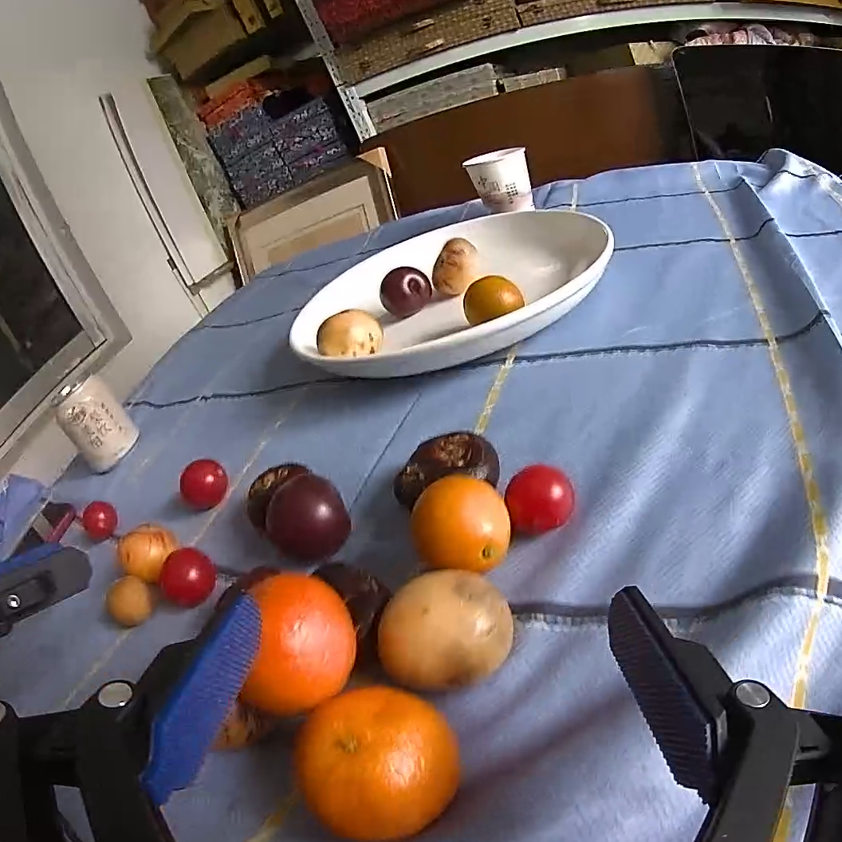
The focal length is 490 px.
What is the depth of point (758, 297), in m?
0.251
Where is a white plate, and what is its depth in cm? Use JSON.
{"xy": [434, 363], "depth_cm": 27.8}
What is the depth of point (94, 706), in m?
0.062
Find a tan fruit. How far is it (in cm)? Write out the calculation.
Position in the image: (446, 628)
Edge pixels: (378, 630), (514, 630)
Apparent size = 514 - 378 = 136 px
Real size: about 4.3 cm
Distance from the camera = focal length * real size / apparent size = 490 * 4.3 / 136 = 15.5 cm
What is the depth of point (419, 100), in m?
1.141
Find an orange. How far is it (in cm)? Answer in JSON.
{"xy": [376, 760], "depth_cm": 10.6}
